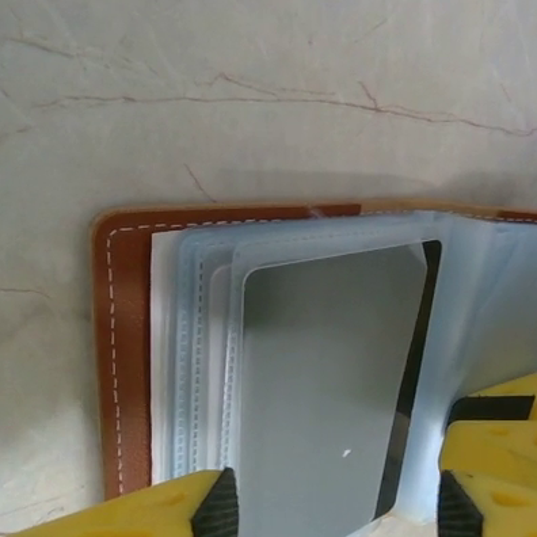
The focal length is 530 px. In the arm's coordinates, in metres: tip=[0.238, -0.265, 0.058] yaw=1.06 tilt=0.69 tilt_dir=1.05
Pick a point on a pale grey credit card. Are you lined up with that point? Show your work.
Pale grey credit card: at (315, 404)
Where the gripper would land if lowered straight down: (253, 419)
Offset right in the picture ≈ 0.016 m
Offset up in the picture ≈ -0.004 m
Picture right, in the arm's axes = (cos(yaw), sin(yaw)) = (cos(1.06), sin(1.06)) = (0.489, 0.872)
Picture up, in the arm's axes = (-sin(yaw), cos(yaw)) = (-0.872, 0.489)
Move = offset right × picture right + offset up × picture up = 0.016 × (0.489, 0.872) + (-0.004) × (-0.872, 0.489) = (0.011, 0.012) m
Goal = tip + move = (0.238, -0.265) + (0.011, 0.012) = (0.249, -0.253) m
Distance to move = √(0.011² + 0.012²) = 0.016 m
Lined up (within 0.02 m)? 0.016 < 0.02, so yes
